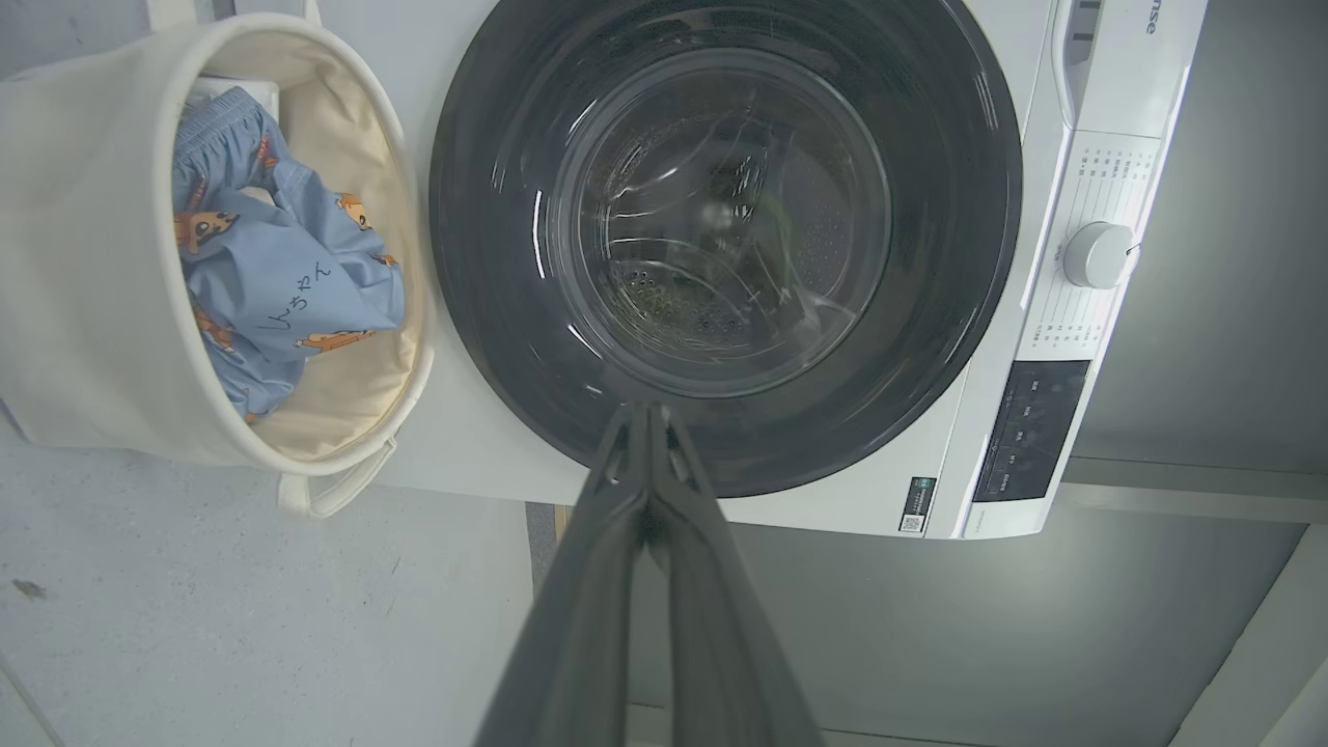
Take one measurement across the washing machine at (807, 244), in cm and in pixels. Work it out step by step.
Actual size ≈ 58.8 cm
Edges: (429, 208), (1128, 276)
Apparent size = √((1128 − 429)² + (276 − 208)²) = 702 px
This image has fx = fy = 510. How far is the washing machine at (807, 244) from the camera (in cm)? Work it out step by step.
Distance from the camera = focal length × actual size / apparent size = 510 × 58.8 / 702 = 42.7 cm
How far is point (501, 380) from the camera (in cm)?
49.3
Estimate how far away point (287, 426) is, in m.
0.383
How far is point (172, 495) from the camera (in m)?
0.446
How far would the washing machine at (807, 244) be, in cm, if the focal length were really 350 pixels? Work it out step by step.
Distance from the camera = focal length × actual size / apparent size = 350 × 58.8 / 702 = 29.3 cm
